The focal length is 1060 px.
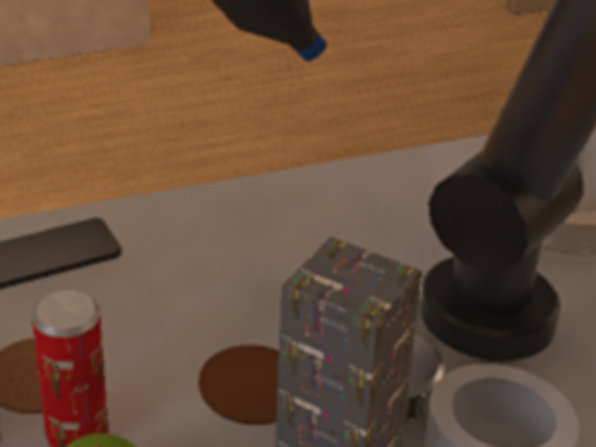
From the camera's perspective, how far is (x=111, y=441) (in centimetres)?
78.2

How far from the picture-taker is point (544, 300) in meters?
1.004

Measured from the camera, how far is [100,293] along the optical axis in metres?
1.028

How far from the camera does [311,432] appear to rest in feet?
2.660

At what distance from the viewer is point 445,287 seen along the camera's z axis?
3.319 feet

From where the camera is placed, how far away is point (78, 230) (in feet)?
3.602

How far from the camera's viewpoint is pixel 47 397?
82.7cm

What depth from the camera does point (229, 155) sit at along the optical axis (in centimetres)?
239.5
